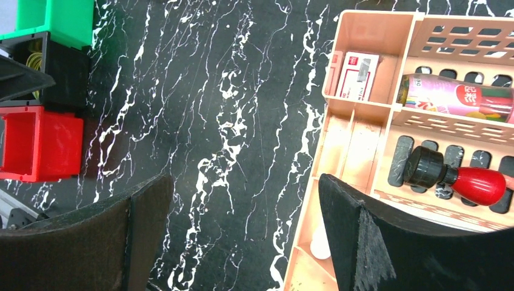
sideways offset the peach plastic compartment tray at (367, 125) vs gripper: 5.3 inches right, roughly.
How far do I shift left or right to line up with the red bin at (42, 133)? About 13.0 inches left.
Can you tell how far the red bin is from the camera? Looks like 16.2 inches.
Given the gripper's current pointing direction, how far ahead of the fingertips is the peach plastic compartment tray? I'd say 5.1 inches.
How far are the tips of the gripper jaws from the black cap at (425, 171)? It measures 7.8 inches.
